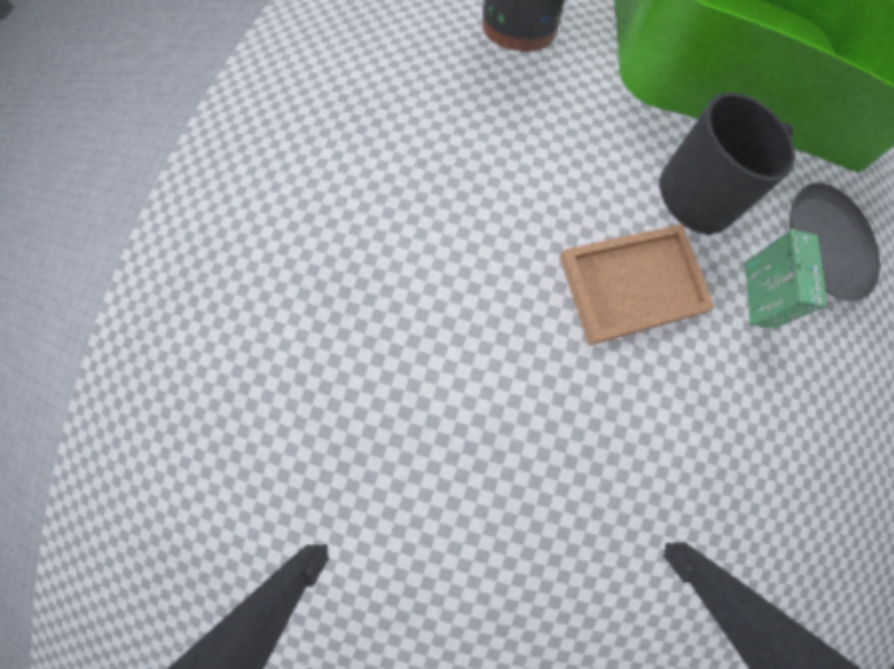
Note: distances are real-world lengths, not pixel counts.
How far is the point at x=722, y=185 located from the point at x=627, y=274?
87 mm

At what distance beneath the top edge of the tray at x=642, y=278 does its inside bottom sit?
8 mm

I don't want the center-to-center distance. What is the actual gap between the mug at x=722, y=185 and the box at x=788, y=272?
27 mm

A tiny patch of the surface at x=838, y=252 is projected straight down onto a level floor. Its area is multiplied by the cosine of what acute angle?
0°

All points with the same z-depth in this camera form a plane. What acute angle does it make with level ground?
13°

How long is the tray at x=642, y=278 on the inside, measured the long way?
80 mm

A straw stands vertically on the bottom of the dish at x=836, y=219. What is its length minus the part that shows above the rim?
13 mm

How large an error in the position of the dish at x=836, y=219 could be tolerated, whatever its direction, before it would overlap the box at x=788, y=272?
23 mm

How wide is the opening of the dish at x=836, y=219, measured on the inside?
101 mm

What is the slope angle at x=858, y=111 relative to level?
90°

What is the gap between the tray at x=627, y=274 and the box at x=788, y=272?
37 mm

